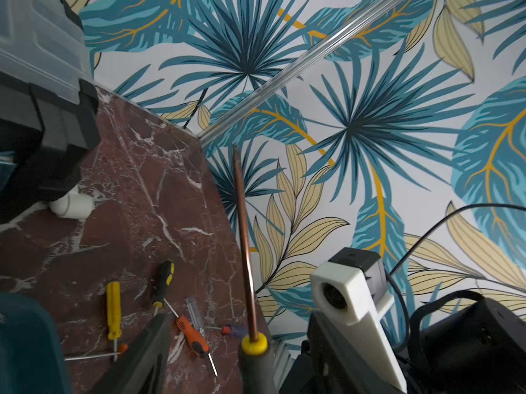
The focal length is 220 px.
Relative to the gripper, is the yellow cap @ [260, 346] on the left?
No.
